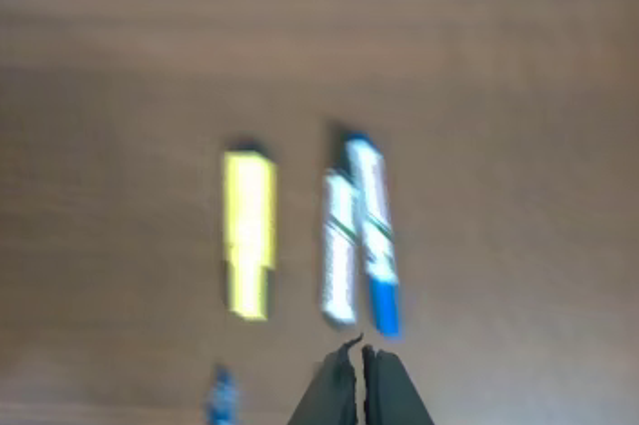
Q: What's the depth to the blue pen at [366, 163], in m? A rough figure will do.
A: The blue pen at [366, 163] sits about 0.41 metres away.
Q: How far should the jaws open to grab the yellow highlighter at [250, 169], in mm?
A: I'd estimate 33 millimetres.
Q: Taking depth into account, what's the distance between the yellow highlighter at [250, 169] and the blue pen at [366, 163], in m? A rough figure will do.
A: About 0.08 metres, straight-line.
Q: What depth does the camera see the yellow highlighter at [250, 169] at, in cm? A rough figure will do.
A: I'd estimate 41 centimetres.
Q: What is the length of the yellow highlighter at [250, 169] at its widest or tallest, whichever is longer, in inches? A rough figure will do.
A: Probably 5 inches.
